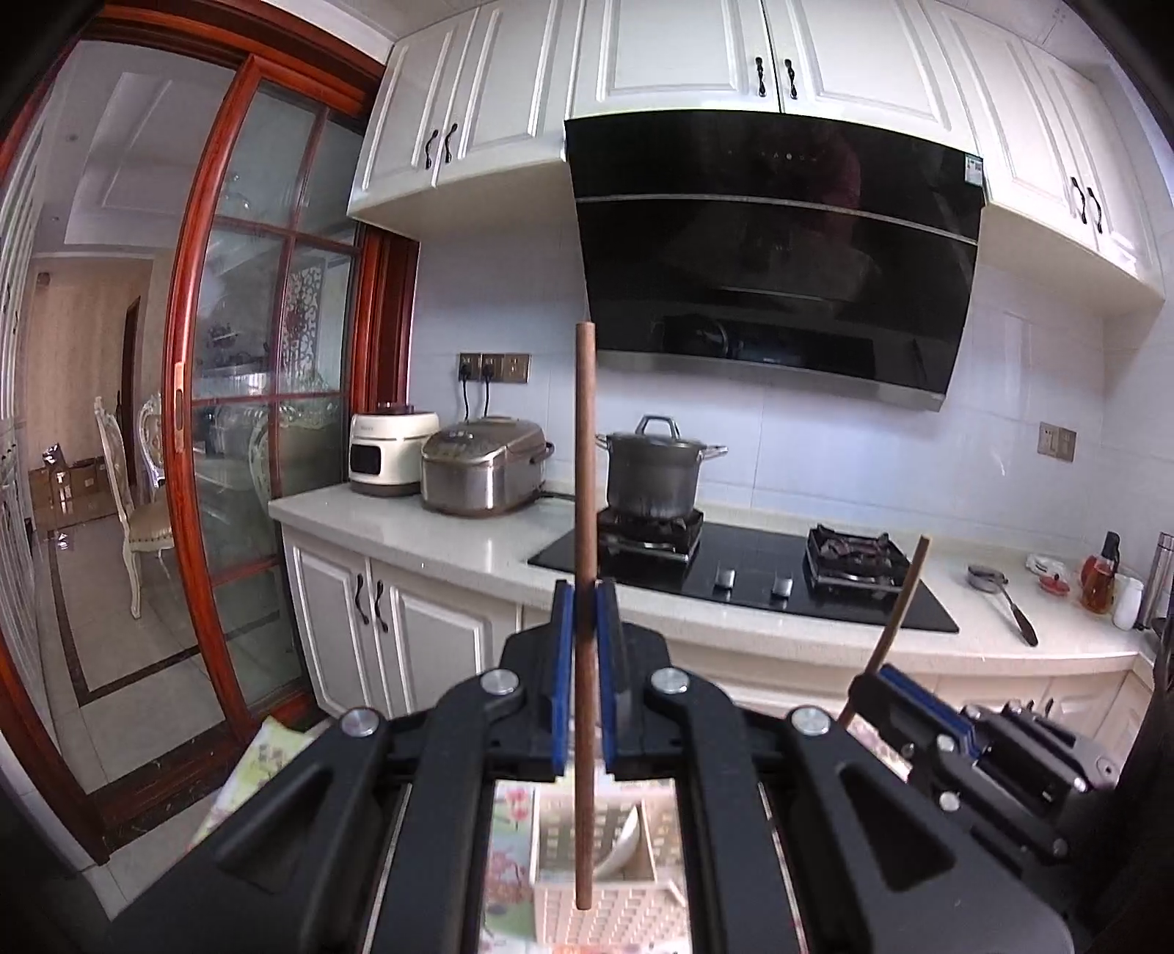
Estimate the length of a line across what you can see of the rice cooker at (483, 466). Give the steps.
Actual size ~ 30.9 cm
Endpoints: (421, 465), (543, 468)
Size in the image = sqrt((543 - 421)**2 + (468 - 465)**2) = 122 px
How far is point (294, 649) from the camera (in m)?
1.280
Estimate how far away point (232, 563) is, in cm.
103.3
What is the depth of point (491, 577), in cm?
75.0
